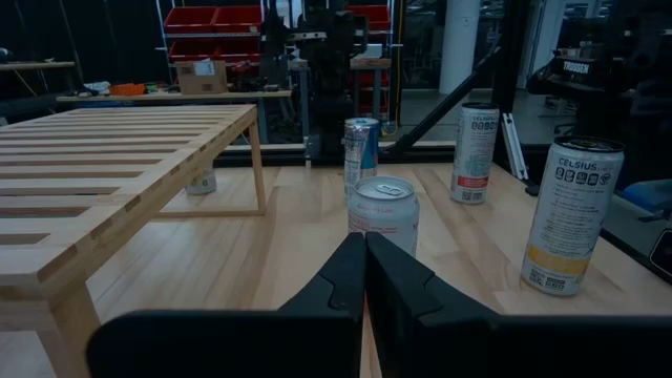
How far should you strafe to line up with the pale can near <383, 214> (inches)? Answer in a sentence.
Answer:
Taken left-right from the claw, the pale can near <383, 214> is located 1.1 inches right.
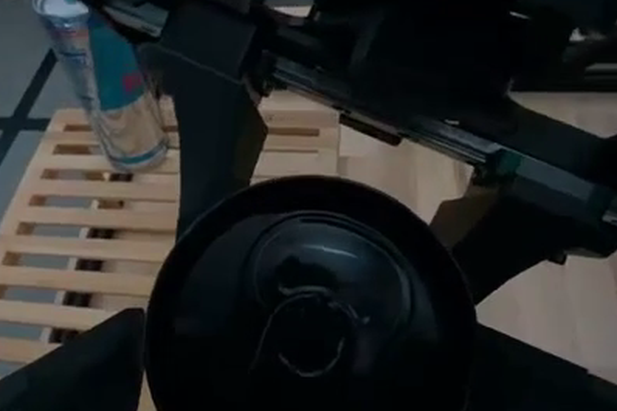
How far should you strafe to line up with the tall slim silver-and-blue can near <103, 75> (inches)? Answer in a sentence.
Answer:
Taken left-right from the claw, the tall slim silver-and-blue can near <103, 75> is located 4.2 inches left.
